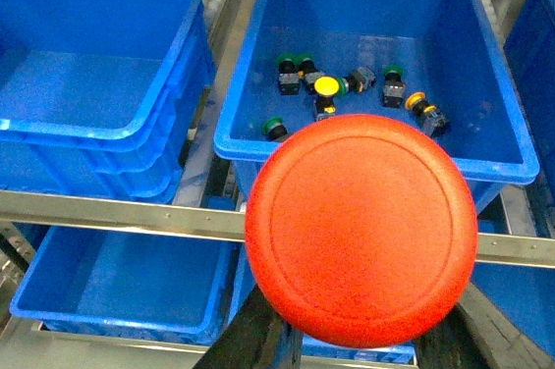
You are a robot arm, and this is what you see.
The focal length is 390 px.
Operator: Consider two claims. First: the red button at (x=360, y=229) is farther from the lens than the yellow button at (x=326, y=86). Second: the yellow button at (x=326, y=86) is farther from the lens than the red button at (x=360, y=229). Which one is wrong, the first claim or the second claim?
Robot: the first claim
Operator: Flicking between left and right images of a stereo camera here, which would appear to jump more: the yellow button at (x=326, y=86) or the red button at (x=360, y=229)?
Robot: the red button
